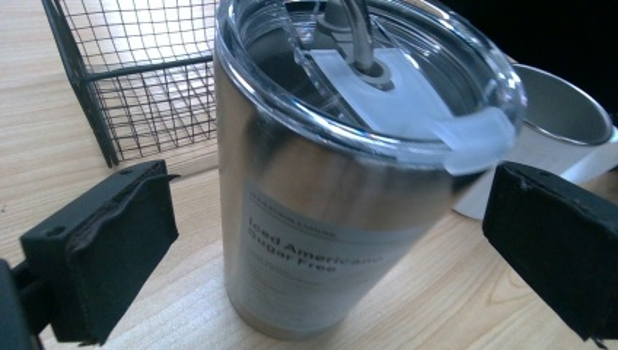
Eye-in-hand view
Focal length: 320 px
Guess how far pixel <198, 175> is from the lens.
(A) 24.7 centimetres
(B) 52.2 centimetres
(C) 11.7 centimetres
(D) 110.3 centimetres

(A)

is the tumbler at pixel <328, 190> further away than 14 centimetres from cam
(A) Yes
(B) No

(B)

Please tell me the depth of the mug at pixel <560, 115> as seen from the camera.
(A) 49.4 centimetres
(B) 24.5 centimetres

(B)

